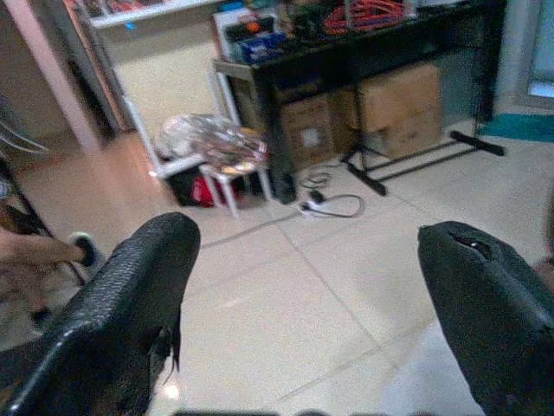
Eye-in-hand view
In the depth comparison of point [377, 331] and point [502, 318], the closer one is point [502, 318].
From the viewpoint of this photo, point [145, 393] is 6.8 centimetres away.
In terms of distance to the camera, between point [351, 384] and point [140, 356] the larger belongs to point [351, 384].
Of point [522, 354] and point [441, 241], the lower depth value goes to point [522, 354].
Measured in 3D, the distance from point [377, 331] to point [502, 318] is 109.4 centimetres.
